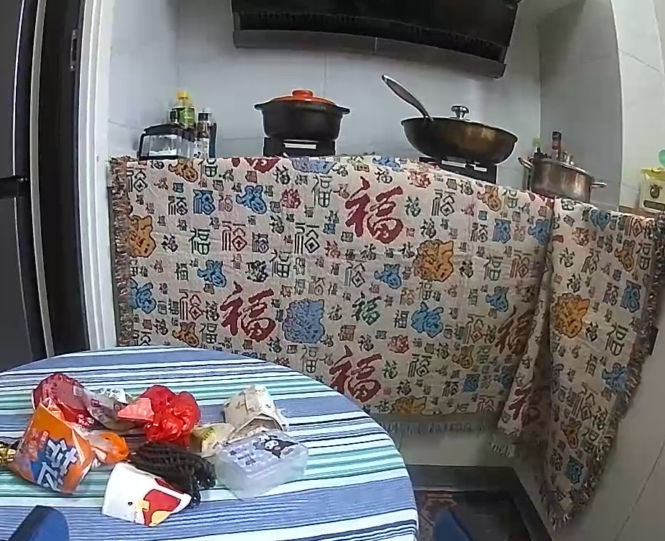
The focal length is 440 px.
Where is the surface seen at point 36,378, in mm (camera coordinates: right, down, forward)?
(-516, 170, 631)

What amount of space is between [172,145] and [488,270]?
0.91 metres

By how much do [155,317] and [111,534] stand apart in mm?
743

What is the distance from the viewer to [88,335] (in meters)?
0.97

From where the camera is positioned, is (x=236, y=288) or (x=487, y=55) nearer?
(x=236, y=288)

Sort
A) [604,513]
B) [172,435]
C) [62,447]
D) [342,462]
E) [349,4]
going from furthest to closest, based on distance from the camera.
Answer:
[349,4], [604,513], [342,462], [172,435], [62,447]

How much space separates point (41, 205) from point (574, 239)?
1298 millimetres

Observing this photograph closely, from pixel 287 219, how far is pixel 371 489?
2.162ft

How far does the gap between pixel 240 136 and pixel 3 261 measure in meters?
1.24

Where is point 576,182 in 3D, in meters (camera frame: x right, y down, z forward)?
(0.665, -0.272, 1.058)

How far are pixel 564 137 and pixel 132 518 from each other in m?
2.15

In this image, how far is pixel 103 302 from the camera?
96.9cm

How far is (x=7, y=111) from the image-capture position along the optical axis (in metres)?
0.90

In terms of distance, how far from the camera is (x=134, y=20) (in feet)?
3.97

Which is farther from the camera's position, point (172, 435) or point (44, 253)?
point (44, 253)

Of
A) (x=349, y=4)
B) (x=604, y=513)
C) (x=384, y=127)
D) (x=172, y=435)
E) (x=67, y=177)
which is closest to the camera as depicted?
(x=172, y=435)

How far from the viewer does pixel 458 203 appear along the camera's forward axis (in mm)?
1012

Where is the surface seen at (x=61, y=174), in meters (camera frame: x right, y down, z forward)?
(-0.626, -0.267, 0.908)

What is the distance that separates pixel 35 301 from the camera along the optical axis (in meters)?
1.00

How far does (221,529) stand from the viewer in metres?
0.38

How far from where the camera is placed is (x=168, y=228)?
39.03 inches

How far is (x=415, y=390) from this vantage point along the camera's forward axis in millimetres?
1093

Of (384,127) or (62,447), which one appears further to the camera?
(384,127)
